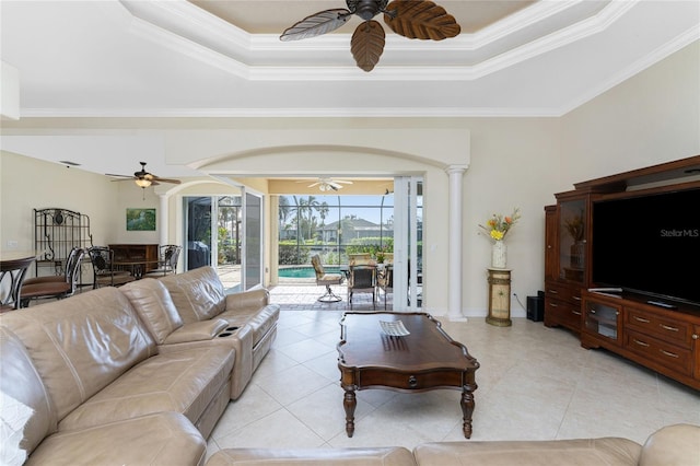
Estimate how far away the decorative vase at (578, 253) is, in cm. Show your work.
Opposite edges: (578, 240), (576, 269)
Actual size across the line of sight ≈ 37.1 cm
Size in pixels = √((578 - 576)² + (269 - 240)²) = 29 px
Focal length ≈ 270 px
Distance from the camera = focal length × actual size / size in pixels = 270 × 37.1 / 29 = 345.4 cm
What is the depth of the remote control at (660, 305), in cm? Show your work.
Opposite edges: (647, 300), (676, 308)
Actual size across the line of sight ≈ 28.0 cm
Size in pixels = √((676 - 647)² + (308 - 300)²) = 30 px
Distance from the camera = focal length × actual size / size in pixels = 270 × 28.0 / 30 = 252.0 cm
